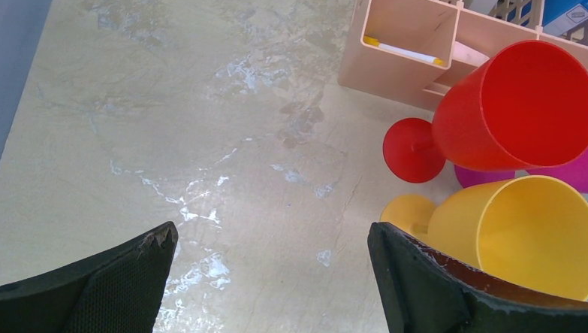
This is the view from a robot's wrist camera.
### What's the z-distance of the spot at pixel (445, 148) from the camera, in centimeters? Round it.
25

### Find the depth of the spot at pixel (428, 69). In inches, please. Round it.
12

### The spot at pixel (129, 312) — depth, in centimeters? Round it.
10

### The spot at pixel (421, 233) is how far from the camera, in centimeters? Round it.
34

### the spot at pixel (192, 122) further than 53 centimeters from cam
no

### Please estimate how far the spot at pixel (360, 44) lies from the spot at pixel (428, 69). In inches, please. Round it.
3

